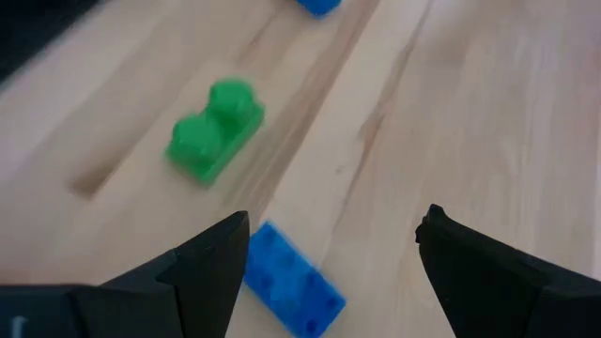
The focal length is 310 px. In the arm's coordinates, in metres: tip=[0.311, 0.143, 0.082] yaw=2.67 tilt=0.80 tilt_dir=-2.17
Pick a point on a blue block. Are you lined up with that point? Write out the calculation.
Blue block: pixel (303, 299)
Where the gripper would land, going straight down: (307, 251)
Offset right in the image: about -0.001 m
Offset up in the image: about -0.024 m
Image right, in the arm's axes = (cos(yaw), sin(yaw)) = (cos(2.67), sin(2.67)) = (-0.891, 0.454)
Image up, in the arm's axes = (-sin(yaw), cos(yaw)) = (-0.454, -0.891)
Move = offset right * image right + offset up * image up = -0.001 * (-0.891, 0.454) + (-0.024) * (-0.454, -0.891) = (0.012, 0.021) m
New position = tip + move = (0.311, 0.143) + (0.012, 0.021) = (0.323, 0.164) m
Distance to move = sqrt(0.012^2 + 0.021^2) = 0.024 m
Lined up (within 0.02 m)? 0.024 >= 0.02, so no
